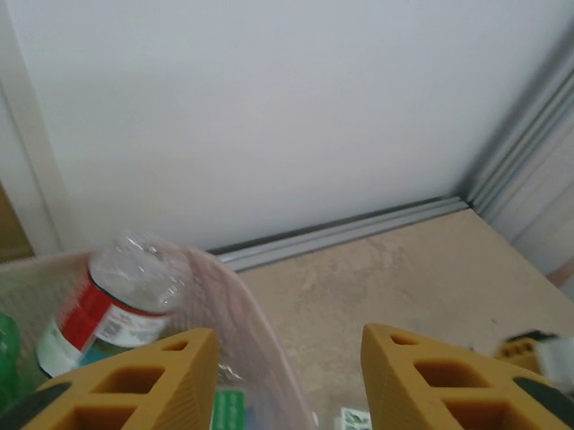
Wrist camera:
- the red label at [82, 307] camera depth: 195 millimetres
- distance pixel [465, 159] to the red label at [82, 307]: 925 millimetres
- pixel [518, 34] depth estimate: 641 millimetres
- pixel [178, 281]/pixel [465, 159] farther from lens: pixel [465, 159]
